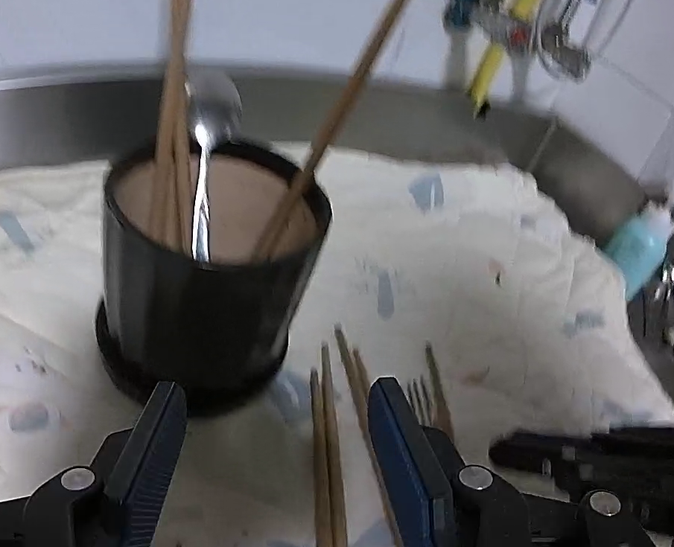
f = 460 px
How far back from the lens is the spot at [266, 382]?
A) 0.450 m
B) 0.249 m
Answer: B)
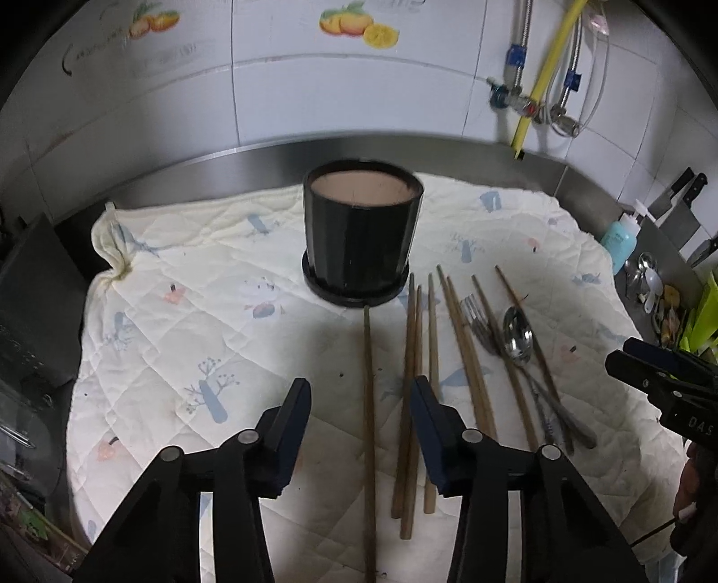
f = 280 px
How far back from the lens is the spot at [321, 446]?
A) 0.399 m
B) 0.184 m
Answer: B)
